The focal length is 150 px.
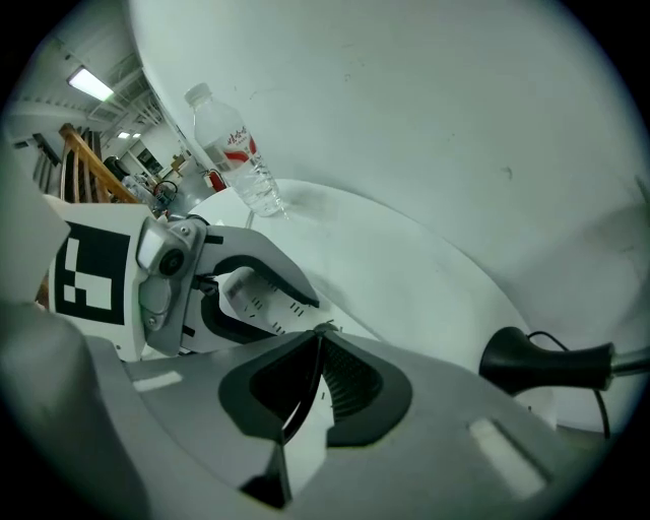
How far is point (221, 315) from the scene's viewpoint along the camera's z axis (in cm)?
10.9

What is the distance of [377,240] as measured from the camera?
20.8 cm

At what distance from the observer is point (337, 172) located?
250 mm

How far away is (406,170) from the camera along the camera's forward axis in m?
0.159

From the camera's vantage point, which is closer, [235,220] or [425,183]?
[425,183]

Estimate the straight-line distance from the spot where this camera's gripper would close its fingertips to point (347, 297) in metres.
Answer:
0.083

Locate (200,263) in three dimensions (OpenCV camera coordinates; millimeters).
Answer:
(-89, 5, 93)

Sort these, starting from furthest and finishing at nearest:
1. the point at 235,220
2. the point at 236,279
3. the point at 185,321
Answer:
1. the point at 235,220
2. the point at 236,279
3. the point at 185,321

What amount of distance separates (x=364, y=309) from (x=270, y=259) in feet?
0.390

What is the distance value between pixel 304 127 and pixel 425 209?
9.15 inches

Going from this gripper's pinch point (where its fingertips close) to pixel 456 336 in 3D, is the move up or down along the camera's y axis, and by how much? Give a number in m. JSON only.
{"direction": "down", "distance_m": 0.038}

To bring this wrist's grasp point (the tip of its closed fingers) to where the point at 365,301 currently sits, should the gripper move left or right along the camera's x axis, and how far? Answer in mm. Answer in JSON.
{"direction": "right", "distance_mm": 56}

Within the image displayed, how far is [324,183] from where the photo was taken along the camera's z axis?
0.302 meters

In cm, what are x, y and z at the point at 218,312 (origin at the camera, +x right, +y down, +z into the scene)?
(-8.4, 4.4, 10.6)

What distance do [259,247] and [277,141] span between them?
0.315 metres

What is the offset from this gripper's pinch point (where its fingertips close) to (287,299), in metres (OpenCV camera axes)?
(-0.033, -0.006, 0.059)

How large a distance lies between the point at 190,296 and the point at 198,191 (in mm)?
2861

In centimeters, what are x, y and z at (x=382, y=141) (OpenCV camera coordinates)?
(7.1, -13.9, 15.2)

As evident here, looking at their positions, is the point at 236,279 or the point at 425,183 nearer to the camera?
the point at 425,183

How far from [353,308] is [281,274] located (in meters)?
0.098

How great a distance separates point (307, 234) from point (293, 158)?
20.4 cm

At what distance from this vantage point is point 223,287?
19.1cm

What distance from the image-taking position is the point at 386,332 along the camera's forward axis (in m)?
0.153

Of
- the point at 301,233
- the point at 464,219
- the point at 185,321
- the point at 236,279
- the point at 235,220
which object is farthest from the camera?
the point at 235,220

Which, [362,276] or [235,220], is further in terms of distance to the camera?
[235,220]

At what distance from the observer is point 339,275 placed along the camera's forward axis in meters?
0.195

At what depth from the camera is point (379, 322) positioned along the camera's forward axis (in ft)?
0.524
